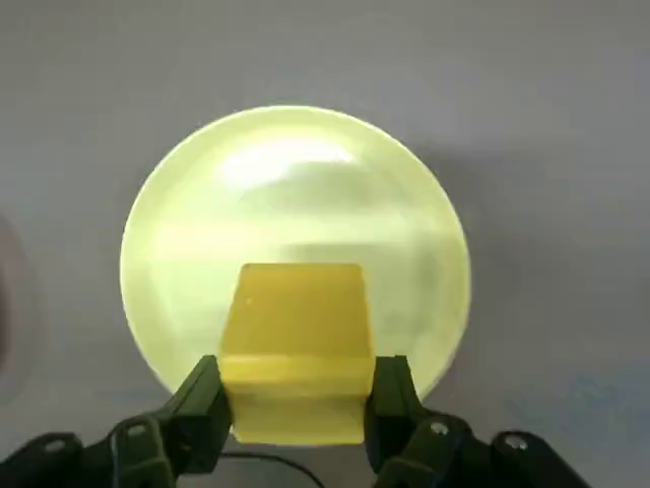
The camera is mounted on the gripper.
distance camera the yellow cube
Reply in plain English.
I'd estimate 12.7 cm.
Find the real distance, not the image one, between the yellow plate at (296,183) and the yellow cube at (296,325). Reply in plain English.
Just about 10.5 cm.
real length of the yellow cube? Reply in plain English.
It's about 6.5 cm long.
I'd like to know the width of the yellow cube. Reply in plain English.
Somewhere near 4.6 cm.
Looking at this photo, what's the depth of the yellow plate? Reply in plain English.
I'd estimate 21.2 cm.
